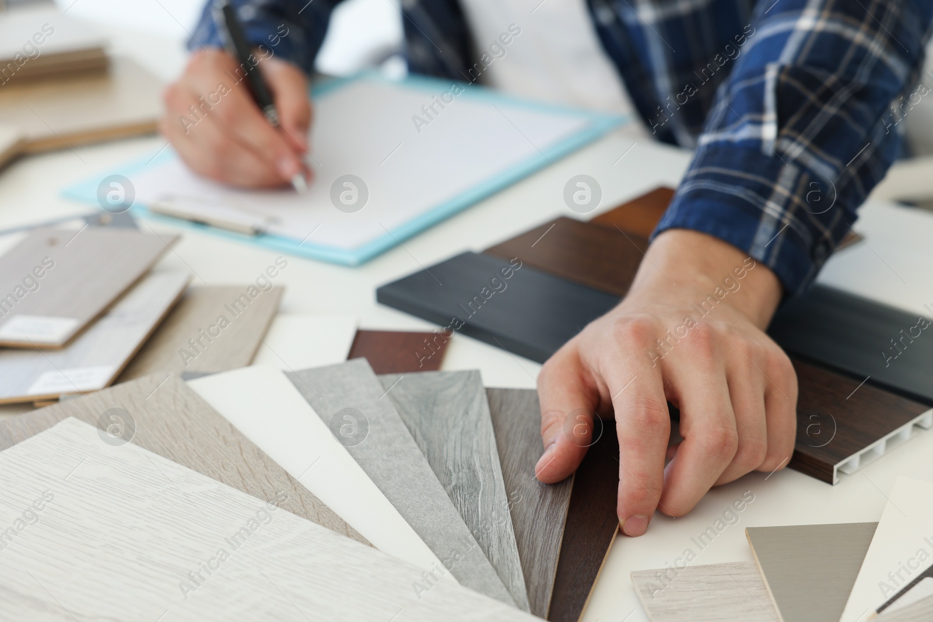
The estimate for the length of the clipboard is 37.8 cm.
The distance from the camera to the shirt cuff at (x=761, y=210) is 56.0 cm.
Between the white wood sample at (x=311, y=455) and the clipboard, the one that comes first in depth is the white wood sample.
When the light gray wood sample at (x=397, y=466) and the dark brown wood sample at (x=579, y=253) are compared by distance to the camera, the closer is the light gray wood sample.
